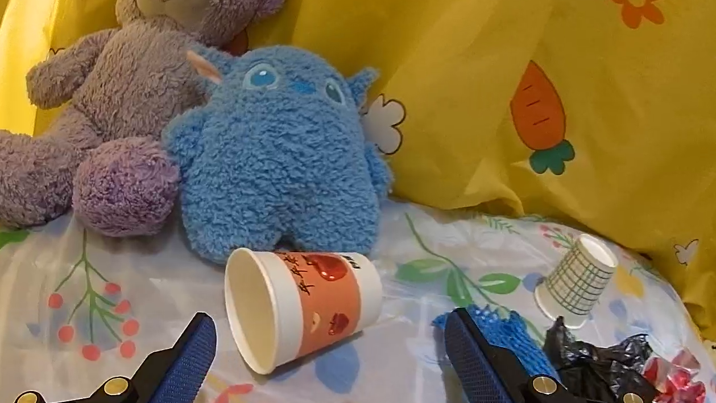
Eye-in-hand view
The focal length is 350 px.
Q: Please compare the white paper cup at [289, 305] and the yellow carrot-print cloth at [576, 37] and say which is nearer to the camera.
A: The nearer one is the white paper cup.
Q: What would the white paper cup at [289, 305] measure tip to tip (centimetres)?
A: 9.6 centimetres or so.
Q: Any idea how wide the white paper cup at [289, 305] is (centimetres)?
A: Approximately 5.7 centimetres.
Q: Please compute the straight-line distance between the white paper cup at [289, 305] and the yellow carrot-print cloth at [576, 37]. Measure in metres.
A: It comes to 0.431 metres.
